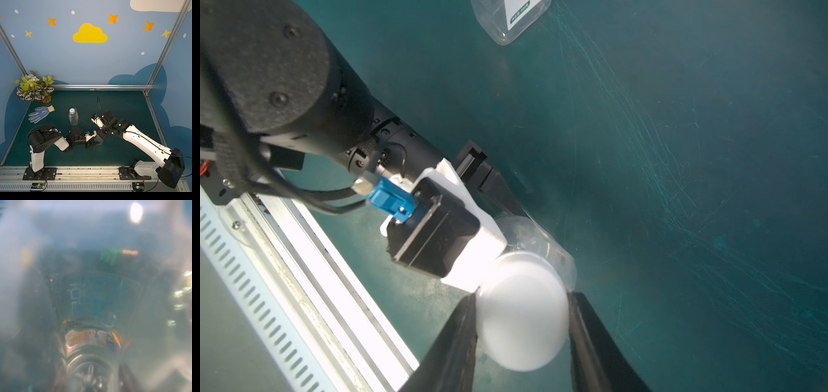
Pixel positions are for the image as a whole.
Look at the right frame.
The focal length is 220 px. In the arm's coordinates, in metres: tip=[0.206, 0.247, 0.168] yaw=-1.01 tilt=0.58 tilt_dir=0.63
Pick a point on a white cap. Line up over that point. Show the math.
White cap: pixel (521, 311)
Spot straight below the gripper: (515, 309)
Error right in the image: about 0.003 m
Error up in the image: about 0.001 m
Image right, in the arm's axes = (cos(yaw), sin(yaw)) = (cos(-1.01), sin(-1.01)) = (0.532, -0.847)
Image up, in the arm's axes = (-sin(yaw), cos(yaw)) = (0.847, 0.532)
Move = error right * image right + error up * image up = 0.003 * (0.532, -0.847) + 0.001 * (0.847, 0.532) = (0.002, -0.002) m
Target = tip + move = (0.206, 0.247) + (0.002, -0.002) = (0.208, 0.245) m
Distance to move = sqrt(0.002^2 + (-0.002)^2) = 0.003 m
Already lined up (within 0.02 m)? 0.003 < 0.02, so yes
